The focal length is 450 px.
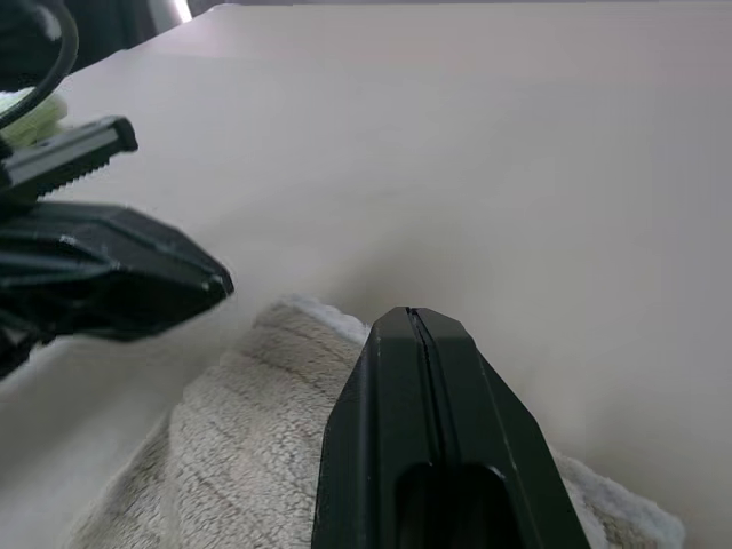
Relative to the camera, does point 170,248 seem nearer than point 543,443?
No

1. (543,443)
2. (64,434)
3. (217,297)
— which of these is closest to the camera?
(543,443)

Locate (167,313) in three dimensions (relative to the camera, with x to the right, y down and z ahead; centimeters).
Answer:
(-4.5, 0.9, 10.4)

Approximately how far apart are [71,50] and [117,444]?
0.151 meters

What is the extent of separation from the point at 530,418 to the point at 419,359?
0.72 inches

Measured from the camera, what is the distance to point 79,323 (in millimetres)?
111

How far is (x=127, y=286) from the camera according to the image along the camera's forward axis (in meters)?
0.099

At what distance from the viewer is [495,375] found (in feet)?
0.230

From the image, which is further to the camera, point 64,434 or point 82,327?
point 64,434

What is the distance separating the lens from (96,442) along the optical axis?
18.4cm

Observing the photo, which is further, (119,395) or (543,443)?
(119,395)

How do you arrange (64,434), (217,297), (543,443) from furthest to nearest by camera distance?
1. (64,434)
2. (217,297)
3. (543,443)

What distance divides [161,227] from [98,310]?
25mm

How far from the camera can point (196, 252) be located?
106mm

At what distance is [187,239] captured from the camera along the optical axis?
11.0cm

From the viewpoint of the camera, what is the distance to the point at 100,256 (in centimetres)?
9.9

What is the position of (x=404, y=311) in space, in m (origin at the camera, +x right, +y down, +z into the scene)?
(0.009, 0.008, 0.089)

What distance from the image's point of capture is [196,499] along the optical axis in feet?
0.384

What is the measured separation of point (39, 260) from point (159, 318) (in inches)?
1.25

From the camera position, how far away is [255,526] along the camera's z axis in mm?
106

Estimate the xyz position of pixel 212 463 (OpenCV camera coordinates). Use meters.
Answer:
(-0.040, 0.052, 0.121)

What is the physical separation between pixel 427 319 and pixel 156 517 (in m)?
0.100

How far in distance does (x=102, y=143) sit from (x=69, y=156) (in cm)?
1.2
